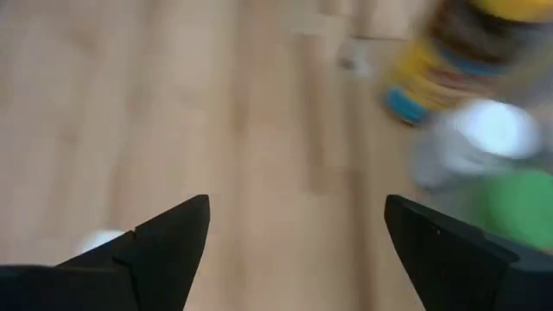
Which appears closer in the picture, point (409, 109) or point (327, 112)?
point (409, 109)

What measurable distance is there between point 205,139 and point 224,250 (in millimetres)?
122

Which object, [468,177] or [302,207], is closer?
[468,177]

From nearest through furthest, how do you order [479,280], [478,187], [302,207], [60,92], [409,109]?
[479,280] < [478,187] < [409,109] < [302,207] < [60,92]

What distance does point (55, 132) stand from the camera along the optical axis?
31.8 centimetres

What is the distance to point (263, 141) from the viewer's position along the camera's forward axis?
31.4cm

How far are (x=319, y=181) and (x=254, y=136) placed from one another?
8.7cm

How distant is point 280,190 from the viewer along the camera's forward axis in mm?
298

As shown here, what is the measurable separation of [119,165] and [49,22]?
0.777 ft

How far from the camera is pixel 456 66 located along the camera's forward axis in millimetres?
188

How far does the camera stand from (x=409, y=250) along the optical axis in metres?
0.090

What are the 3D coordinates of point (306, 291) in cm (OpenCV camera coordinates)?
(3.0, 13.1, 27.0)

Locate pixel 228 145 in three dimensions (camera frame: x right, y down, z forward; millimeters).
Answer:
(-52, -12, 313)

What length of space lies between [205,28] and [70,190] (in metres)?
0.248

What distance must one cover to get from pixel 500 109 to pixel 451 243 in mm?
164

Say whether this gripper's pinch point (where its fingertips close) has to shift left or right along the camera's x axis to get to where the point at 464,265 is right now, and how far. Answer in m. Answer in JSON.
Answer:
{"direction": "right", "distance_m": 0.036}

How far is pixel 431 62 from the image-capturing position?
199 mm

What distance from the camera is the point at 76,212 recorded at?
0.289 m

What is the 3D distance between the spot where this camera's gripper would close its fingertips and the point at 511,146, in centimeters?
16.0

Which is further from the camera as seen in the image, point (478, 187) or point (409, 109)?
point (409, 109)

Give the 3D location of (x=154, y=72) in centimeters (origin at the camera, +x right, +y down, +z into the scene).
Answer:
(-14.9, -10.4, 34.3)

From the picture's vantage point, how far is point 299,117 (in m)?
0.323

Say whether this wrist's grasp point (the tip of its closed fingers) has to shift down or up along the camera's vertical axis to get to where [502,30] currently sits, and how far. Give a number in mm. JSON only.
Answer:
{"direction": "up", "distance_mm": 94}

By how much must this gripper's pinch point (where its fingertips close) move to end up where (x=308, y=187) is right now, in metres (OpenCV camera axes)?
(0.025, 0.015, 0.190)

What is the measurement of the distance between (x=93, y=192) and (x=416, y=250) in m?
0.316

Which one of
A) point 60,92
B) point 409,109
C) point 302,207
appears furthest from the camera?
point 60,92

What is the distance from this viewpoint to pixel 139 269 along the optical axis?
0.197ft
